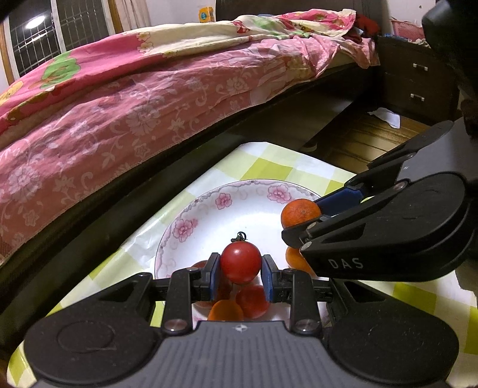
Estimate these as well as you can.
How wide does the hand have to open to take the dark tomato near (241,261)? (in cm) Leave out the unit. 2.7
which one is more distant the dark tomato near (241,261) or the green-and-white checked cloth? green-and-white checked cloth
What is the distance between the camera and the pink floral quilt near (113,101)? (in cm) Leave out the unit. 21.1
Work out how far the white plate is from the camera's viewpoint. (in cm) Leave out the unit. 25.1
